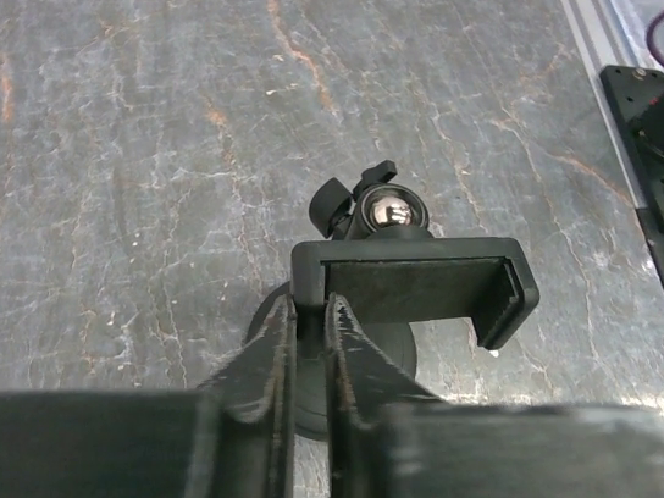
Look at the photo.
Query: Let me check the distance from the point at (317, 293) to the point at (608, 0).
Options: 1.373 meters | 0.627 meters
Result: 0.627 meters
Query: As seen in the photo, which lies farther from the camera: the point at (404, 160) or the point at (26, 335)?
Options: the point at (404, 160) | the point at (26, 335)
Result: the point at (404, 160)
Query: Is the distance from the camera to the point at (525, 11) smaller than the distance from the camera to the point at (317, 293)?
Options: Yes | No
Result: No
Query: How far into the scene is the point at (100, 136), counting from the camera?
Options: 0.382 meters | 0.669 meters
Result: 0.382 meters
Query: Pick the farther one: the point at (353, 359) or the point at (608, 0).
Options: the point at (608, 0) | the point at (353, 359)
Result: the point at (608, 0)
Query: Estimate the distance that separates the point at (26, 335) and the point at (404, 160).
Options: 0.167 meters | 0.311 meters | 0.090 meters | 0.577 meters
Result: 0.311 meters
